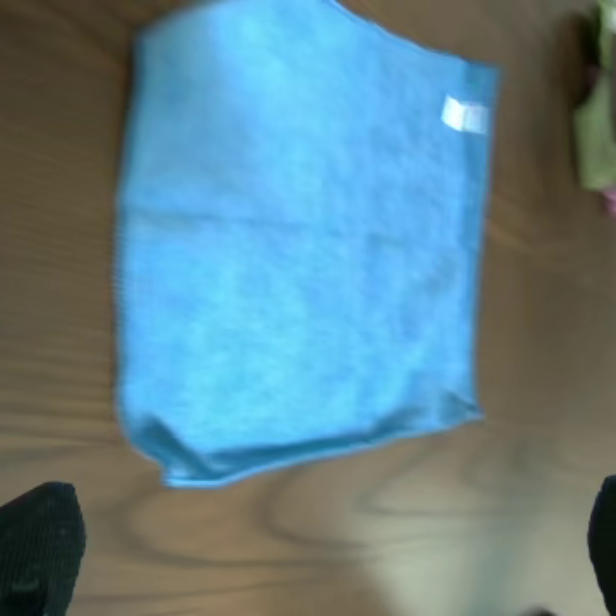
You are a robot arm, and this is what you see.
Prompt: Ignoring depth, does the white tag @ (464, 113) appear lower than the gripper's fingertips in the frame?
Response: no

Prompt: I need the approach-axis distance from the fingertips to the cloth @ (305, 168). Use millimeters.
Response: 283 mm

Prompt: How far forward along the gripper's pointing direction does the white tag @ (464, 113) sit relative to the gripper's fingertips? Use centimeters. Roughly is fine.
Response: 42 cm

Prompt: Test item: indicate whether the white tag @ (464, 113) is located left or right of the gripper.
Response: right

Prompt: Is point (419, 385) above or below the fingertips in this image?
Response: above

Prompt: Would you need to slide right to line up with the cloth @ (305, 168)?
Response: no

